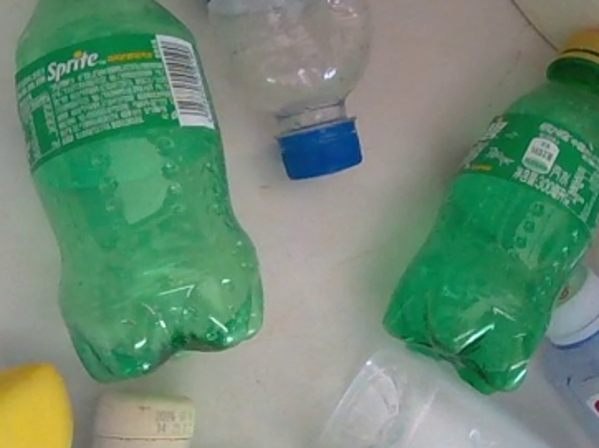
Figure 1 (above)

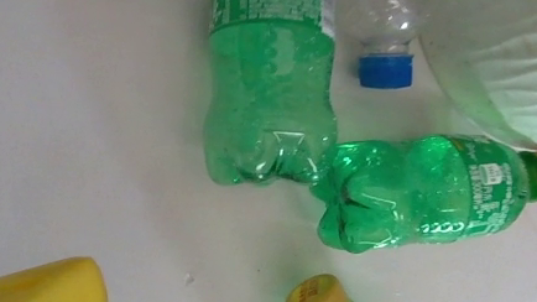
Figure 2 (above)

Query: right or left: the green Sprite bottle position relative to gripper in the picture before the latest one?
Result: left
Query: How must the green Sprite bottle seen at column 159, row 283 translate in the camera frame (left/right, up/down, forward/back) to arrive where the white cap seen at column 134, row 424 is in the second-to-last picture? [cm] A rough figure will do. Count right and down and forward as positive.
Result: (-1, 5, 2)
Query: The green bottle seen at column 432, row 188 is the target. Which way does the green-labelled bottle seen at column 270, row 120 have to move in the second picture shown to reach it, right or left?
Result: right
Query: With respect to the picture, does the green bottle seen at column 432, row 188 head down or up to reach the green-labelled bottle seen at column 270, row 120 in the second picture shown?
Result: up
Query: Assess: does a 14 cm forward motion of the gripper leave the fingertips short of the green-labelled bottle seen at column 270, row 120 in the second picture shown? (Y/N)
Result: N
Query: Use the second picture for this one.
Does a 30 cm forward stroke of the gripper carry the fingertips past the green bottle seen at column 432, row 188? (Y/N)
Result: Y
